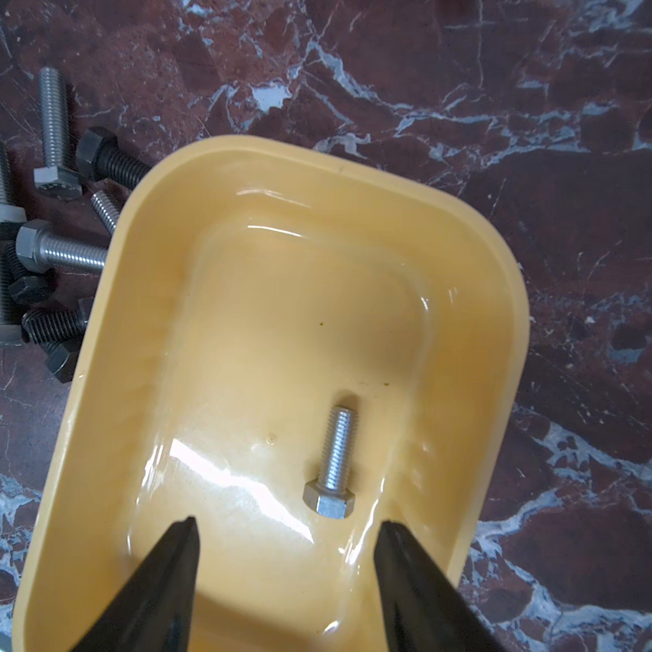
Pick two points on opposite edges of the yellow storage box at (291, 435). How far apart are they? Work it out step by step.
Actual span ≈ 16.4 cm
Opposite edges: (75, 377), (487, 488)
Apparent span = √((487 − 75)² + (488 − 377)²) = 427 px
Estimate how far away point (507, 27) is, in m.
0.20
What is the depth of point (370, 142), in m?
0.20
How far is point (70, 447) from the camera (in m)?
0.15
